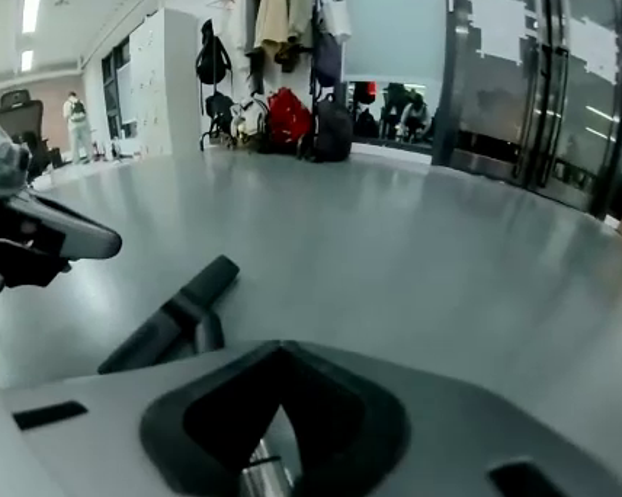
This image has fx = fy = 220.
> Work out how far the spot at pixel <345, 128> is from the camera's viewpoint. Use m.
1.367 meters.
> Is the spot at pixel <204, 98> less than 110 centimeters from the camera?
No.
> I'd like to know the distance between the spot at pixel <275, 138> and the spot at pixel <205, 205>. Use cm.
102.7 centimeters.
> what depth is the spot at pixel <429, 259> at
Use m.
0.524 meters.
